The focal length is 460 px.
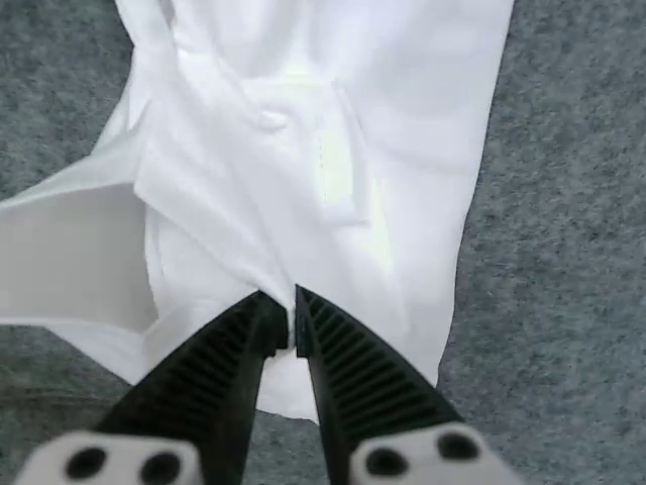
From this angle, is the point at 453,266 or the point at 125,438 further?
the point at 453,266

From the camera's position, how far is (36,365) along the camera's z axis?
216 millimetres

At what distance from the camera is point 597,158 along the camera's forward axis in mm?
170

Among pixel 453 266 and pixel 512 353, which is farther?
pixel 512 353

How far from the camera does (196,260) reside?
0.161m

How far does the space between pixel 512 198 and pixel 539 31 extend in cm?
5.9

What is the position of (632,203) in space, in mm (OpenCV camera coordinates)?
(122, -13, 178)

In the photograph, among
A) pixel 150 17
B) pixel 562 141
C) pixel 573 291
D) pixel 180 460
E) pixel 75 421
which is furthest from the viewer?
pixel 75 421

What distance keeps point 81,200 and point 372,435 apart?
0.395 ft

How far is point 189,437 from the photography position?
0.080 meters

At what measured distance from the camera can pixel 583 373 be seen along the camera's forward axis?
218mm

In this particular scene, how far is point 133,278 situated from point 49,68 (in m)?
0.077

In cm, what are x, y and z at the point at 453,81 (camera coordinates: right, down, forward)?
(4.6, -5.2, 15.4)

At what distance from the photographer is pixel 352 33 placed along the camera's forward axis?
143 millimetres

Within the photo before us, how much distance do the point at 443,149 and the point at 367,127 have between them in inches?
1.10

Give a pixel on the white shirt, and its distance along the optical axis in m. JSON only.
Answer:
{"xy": [333, 153], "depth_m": 0.154}

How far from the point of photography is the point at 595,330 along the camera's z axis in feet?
0.676

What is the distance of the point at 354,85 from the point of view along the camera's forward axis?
15.0 centimetres
